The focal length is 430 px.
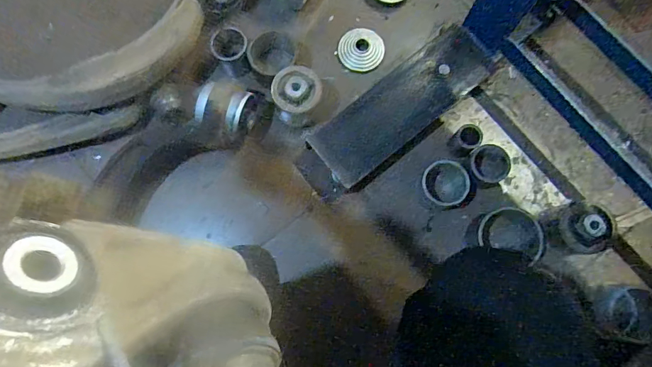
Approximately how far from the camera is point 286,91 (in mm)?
635

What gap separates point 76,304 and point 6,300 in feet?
0.069

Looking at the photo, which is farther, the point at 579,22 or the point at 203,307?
the point at 579,22

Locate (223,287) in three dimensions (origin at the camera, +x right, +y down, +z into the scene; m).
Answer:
(-0.048, 0.049, 0.201)

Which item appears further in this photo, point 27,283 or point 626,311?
point 626,311

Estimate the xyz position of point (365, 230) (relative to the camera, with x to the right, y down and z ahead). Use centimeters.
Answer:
(5.8, 7.0, 65.1)

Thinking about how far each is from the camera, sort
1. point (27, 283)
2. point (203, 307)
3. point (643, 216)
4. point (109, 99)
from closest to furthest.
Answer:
point (27, 283) → point (203, 307) → point (109, 99) → point (643, 216)

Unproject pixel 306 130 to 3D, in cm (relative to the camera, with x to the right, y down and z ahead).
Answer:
(-3.0, -8.3, 68.6)

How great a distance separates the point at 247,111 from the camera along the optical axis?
690 millimetres

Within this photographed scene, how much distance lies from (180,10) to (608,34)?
0.687 m

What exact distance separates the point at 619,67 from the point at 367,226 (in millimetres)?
507

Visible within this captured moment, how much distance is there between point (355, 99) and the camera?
2.245ft

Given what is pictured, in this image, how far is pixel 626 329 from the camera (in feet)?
2.064

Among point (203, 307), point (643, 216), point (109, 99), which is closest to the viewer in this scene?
point (203, 307)

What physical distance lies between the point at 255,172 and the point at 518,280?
425mm

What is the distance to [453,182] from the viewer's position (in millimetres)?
650

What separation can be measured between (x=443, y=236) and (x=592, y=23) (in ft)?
1.448

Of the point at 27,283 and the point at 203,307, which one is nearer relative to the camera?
the point at 27,283

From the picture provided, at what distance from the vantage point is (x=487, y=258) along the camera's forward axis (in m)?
0.647

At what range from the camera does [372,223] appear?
0.650m

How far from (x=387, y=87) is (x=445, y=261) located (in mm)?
281

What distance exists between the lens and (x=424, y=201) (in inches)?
25.85

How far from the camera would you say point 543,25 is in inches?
28.81
